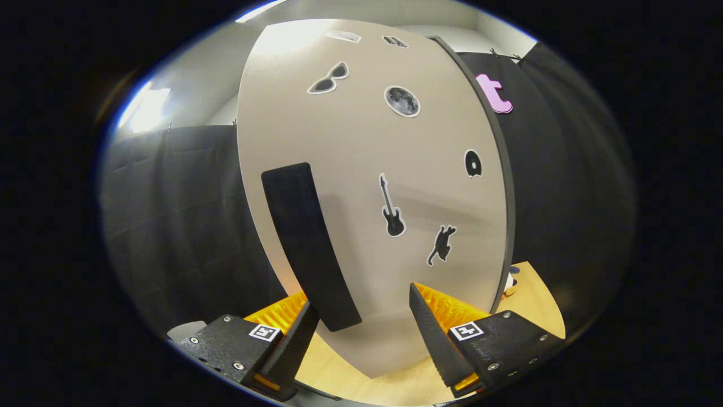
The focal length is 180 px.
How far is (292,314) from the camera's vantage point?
0.312 feet

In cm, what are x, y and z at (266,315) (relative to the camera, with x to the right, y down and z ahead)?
(-6.4, 7.7, 8.7)

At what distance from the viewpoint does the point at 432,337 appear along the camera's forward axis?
0.077 m

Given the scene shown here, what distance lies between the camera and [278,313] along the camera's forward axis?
9.3 cm

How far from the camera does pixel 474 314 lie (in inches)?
3.24

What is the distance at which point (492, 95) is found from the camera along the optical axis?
0.540 metres

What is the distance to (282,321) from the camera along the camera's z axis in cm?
8.5

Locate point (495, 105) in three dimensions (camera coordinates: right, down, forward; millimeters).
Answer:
(593, -553, 554)

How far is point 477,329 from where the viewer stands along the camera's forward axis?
6.1cm

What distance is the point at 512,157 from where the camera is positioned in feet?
1.910

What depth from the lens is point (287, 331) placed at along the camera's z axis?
75 millimetres
